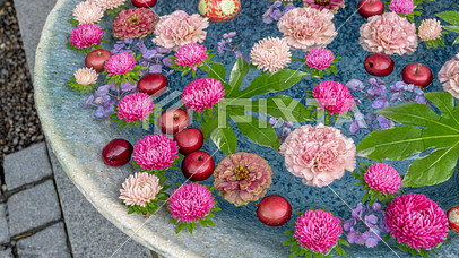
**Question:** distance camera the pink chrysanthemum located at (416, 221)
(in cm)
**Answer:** ~49.1 cm

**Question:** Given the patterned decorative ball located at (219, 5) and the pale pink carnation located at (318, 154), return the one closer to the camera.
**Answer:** The pale pink carnation

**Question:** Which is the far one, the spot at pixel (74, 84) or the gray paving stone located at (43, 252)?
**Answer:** The gray paving stone located at (43, 252)

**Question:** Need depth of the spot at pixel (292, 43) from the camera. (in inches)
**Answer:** ~24.0 in

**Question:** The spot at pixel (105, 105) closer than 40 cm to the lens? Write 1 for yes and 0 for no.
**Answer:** 0

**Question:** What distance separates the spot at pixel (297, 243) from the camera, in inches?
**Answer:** ~19.9 in

